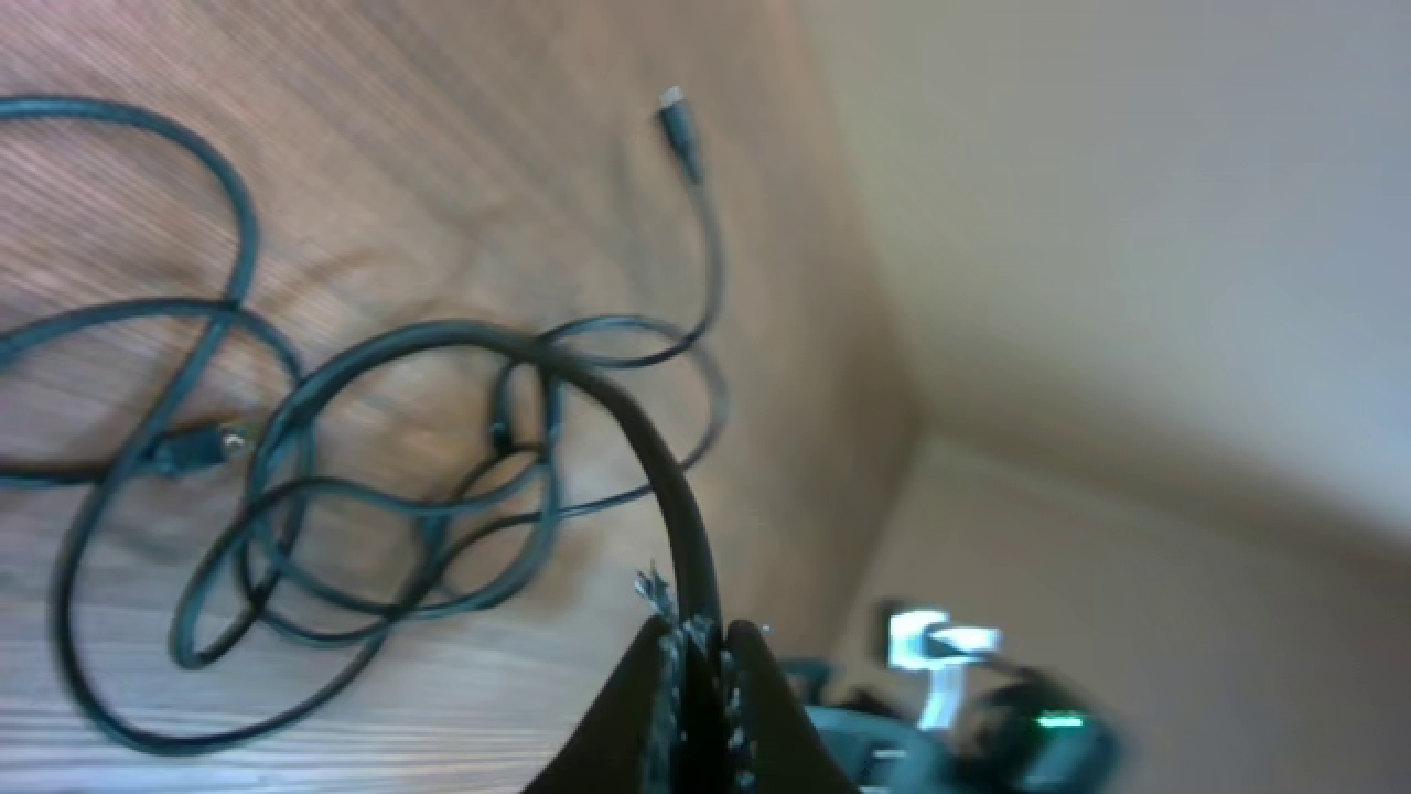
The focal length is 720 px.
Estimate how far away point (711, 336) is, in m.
0.522
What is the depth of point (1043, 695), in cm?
43.0
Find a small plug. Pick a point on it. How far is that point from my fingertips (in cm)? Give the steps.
Where the fingertips would meet: at (699, 652), depth ≈ 9.5 cm
Small plug: at (677, 129), depth ≈ 42.2 cm
Forward = object depth - fingertip depth = 42.2 - 9.5 = 32.7 cm
Right of the fingertips ≈ -1.6 cm
Down from the fingertips ≈ -19.3 cm
Distance = √(forward² + right² + down²) = √(32.7² + (-1.6)² + (-19.3)²) = 38.0 cm
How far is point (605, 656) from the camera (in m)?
0.532
